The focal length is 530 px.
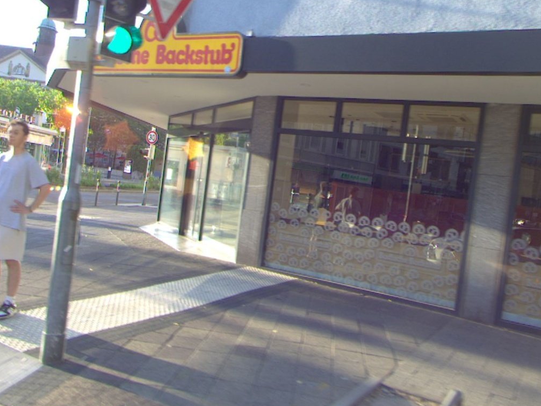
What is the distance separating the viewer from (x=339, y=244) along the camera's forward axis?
7.88m

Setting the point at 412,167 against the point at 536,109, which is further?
the point at 412,167

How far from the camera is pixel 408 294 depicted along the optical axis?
732 cm

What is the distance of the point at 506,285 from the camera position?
261 inches

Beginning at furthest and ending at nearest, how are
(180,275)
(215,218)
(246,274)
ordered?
(215,218) → (246,274) → (180,275)

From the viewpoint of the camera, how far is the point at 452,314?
22.7 feet

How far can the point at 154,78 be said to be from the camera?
8.14 meters

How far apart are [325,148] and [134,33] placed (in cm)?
1499

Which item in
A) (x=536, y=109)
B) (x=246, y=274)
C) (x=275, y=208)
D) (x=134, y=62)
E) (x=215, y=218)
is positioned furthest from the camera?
(x=215, y=218)

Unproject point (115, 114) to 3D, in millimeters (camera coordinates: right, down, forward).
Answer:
(-4035, -2211, 13825)

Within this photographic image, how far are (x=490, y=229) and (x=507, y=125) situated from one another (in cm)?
129

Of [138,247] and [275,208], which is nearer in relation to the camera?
[275,208]

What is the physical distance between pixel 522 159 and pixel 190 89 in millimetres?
5168

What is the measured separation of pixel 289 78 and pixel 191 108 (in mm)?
4908

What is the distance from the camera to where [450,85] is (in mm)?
6026

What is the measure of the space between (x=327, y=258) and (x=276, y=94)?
2580 mm

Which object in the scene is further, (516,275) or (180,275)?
(180,275)

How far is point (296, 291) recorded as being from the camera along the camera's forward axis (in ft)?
23.7

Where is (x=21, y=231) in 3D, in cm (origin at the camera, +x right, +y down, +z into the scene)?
(-230, 25, 491)

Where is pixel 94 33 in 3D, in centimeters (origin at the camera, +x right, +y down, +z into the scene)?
(-132, -123, 398)

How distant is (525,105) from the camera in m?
6.56

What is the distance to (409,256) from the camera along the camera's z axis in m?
7.38

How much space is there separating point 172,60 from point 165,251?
10.7ft
